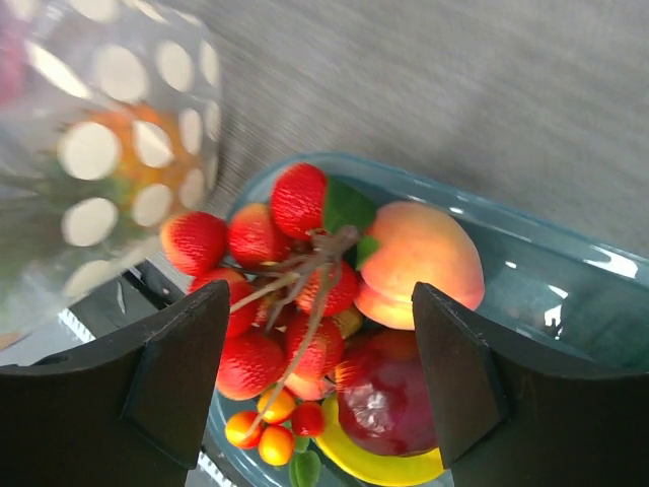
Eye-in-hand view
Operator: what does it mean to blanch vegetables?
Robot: Boil briefly, then chill in ice water.
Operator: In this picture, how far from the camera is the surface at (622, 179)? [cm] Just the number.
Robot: 22.0
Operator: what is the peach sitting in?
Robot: It's in the teal bin, next to the bunch of red fruit.
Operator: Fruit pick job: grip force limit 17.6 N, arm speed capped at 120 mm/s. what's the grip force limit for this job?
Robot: The grip force limit is 17.6 N.
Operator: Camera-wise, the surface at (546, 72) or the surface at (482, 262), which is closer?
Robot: surface at (546, 72)
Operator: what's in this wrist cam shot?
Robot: A two-fingered black gripper is over a teal bin of fruit, including a bunch of bumpy red fruit on a twig, a peach, a dark red round fruit and something yellow, with a clear polka-dot bag off to the left.
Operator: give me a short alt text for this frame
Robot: Black gripper above a bin of colorful fruit on a grey surface.
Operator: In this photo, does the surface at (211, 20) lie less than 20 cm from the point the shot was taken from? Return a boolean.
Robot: false
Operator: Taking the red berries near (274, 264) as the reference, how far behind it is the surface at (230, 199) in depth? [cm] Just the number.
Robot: 13.7
